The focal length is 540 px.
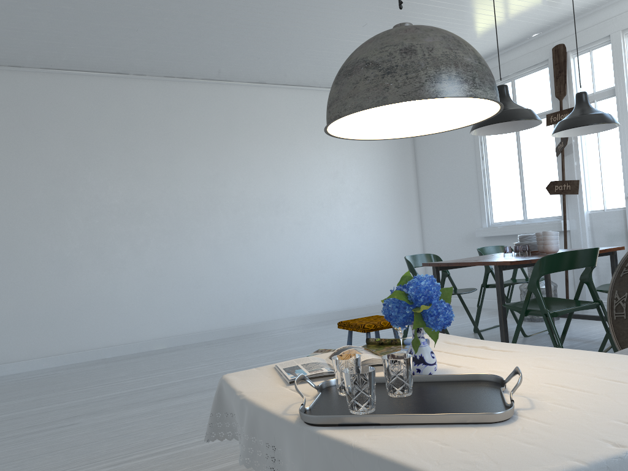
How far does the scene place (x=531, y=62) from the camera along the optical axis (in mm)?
7237

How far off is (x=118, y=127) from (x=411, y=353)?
6356 millimetres

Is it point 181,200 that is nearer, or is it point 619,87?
point 619,87

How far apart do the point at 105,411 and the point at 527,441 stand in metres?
3.97

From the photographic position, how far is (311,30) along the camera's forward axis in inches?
248

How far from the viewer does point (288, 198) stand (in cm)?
828

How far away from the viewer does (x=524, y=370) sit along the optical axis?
183cm

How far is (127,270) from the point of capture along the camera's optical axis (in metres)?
7.12

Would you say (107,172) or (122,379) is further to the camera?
(107,172)

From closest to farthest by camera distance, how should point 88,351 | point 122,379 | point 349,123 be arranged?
point 349,123
point 122,379
point 88,351

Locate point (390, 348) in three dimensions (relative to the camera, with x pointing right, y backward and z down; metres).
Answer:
(0.33, -2.35, 0.44)

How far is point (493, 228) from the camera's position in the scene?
783cm

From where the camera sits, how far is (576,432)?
1257 millimetres

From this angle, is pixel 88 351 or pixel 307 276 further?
pixel 307 276

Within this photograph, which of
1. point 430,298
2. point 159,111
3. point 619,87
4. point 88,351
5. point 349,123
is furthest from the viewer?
point 159,111

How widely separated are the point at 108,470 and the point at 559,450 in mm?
2766

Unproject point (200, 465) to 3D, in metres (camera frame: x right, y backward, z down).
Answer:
(-0.65, -3.11, 1.26)

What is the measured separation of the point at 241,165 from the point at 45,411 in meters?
4.38

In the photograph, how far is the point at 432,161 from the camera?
9.10 m

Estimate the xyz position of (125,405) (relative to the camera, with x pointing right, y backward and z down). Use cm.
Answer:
(-158, -455, 134)

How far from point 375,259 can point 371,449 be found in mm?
7777

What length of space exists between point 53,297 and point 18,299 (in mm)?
378

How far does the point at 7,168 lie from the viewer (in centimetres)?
651
